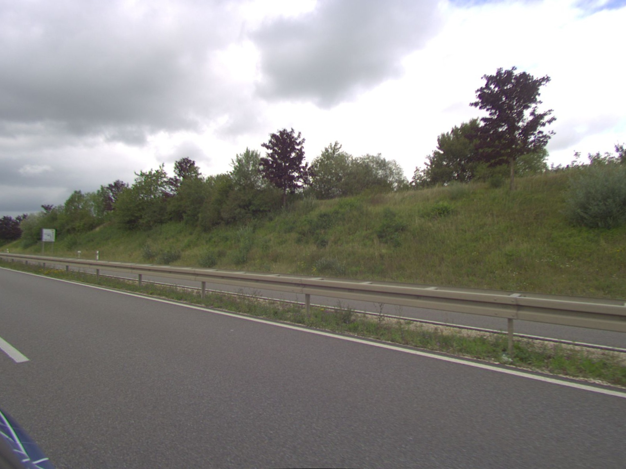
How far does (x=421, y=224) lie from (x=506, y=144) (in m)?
8.44

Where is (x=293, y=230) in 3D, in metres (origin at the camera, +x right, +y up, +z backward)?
(-1.62, 0.36, -32.56)

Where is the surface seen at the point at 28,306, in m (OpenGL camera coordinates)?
(-6.56, -1.62, -9.10)

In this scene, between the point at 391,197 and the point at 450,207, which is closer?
the point at 450,207

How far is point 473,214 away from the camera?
77.2ft

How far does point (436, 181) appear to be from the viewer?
122 ft

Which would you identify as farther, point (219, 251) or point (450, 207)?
point (219, 251)

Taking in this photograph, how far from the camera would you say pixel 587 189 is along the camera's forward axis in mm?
18497

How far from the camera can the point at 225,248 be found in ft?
115

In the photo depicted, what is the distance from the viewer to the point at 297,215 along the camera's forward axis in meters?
35.3

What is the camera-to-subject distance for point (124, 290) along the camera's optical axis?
12.9m

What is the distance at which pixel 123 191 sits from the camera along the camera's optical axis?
66.9 m

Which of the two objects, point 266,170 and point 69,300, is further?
point 266,170

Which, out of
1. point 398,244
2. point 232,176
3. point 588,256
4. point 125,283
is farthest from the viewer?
point 232,176

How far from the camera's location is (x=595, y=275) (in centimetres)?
1575

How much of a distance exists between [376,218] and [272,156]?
1324 cm

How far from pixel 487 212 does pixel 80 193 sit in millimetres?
76194

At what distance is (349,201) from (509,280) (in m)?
17.2

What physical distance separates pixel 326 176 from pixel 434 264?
2297cm

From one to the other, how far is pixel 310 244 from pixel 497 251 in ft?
43.2

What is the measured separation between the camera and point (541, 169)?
30200 mm

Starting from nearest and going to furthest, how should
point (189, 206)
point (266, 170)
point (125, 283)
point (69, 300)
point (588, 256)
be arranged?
point (69, 300) < point (125, 283) < point (588, 256) < point (266, 170) < point (189, 206)

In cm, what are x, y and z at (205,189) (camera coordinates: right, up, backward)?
(-1293, 523, -4699)
